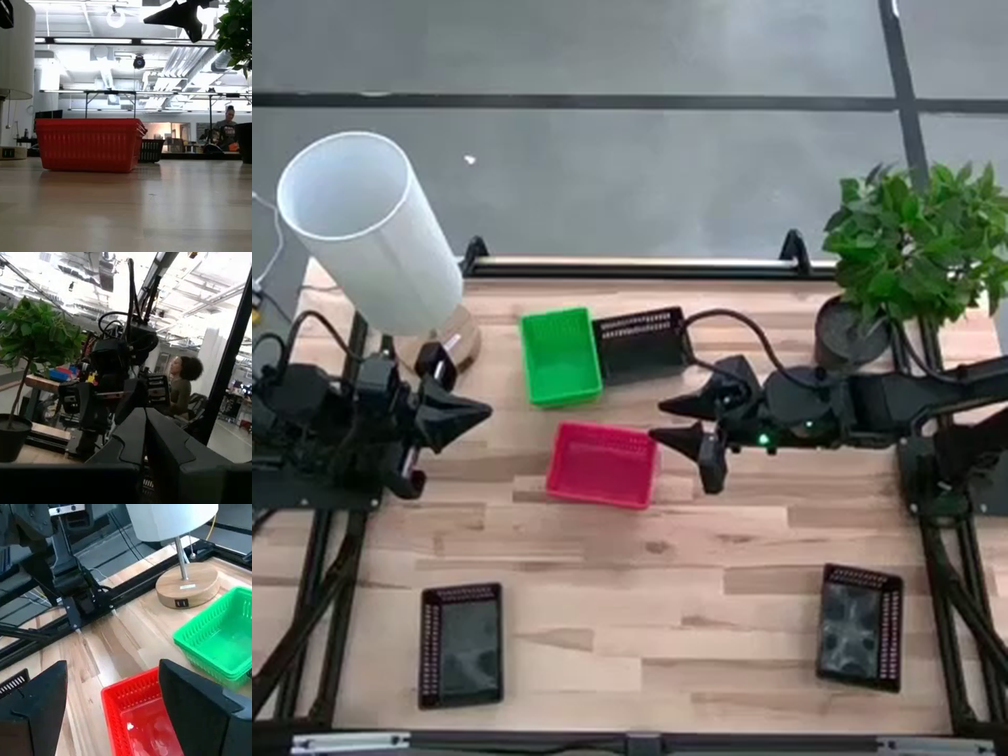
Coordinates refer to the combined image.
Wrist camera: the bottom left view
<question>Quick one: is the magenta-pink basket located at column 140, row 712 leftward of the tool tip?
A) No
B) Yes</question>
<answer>A)</answer>
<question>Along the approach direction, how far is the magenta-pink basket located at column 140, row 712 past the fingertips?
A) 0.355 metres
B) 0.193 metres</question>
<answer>B)</answer>
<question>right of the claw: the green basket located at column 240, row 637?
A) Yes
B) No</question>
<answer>A)</answer>
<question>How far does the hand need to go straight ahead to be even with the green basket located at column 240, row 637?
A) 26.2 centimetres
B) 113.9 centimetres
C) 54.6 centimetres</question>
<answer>A)</answer>
